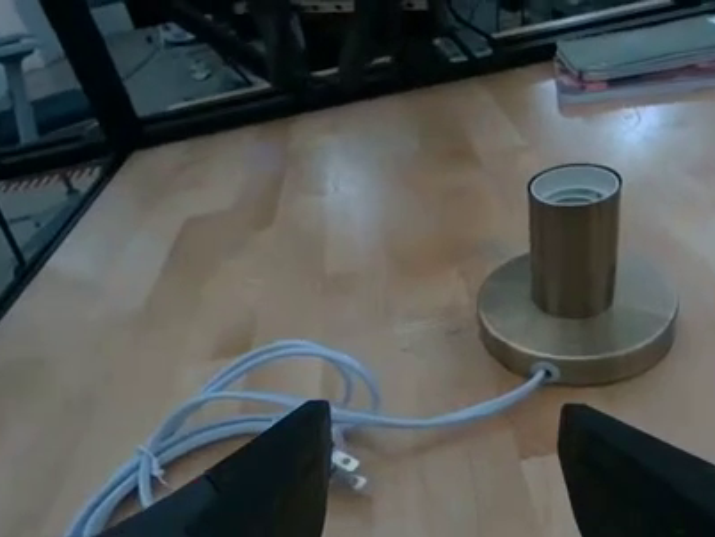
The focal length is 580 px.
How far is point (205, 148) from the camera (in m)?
0.65
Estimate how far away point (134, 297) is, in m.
0.41
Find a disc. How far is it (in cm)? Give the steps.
Location: (605, 347)
Opposite edges: (479, 318), (672, 322)
Size in pixels = √((672 - 479)² + (322 - 318)²) = 193 px
Physical size ≈ 9.0 cm
Depth = focal length × physical size / size in pixels = 580 × 9.0 / 193 = 27.0 cm
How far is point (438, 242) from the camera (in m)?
0.39
